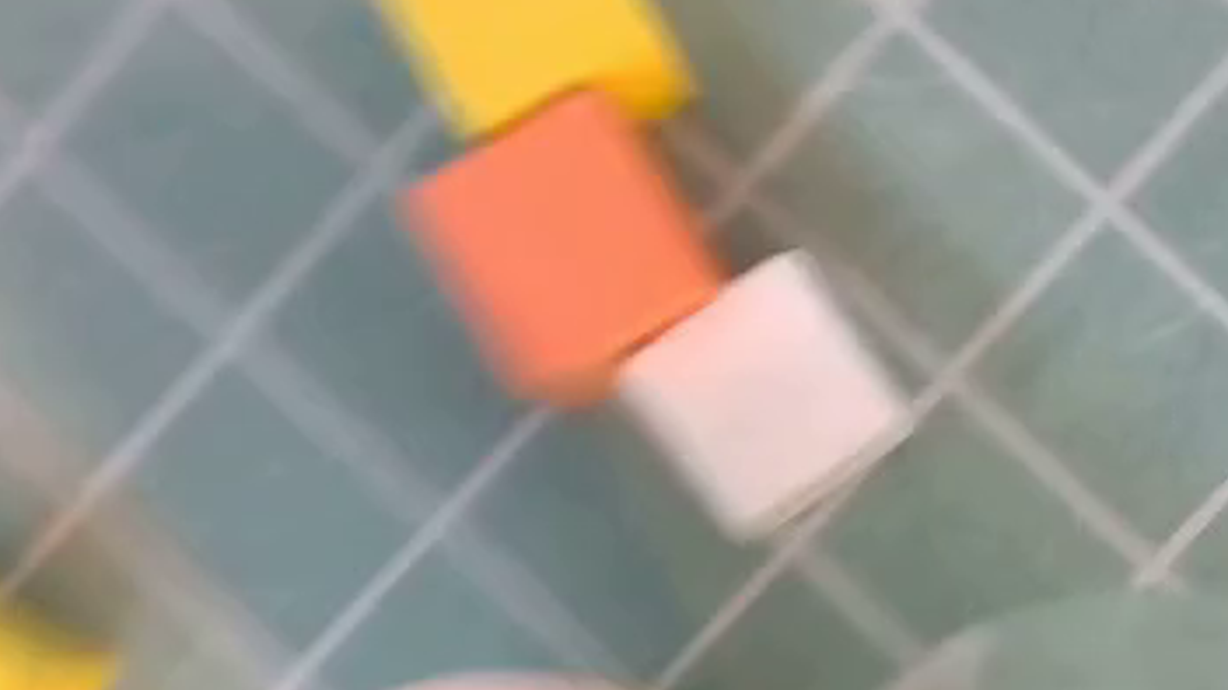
What's the camera's distance to the orange block?
roughly 34.6 centimetres

Before I do anything, I need to know how wide the orange block is.
roughly 3.9 centimetres

